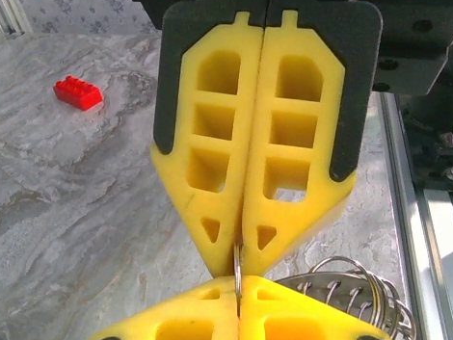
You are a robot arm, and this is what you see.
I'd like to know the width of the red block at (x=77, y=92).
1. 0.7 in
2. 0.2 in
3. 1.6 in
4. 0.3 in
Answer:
3
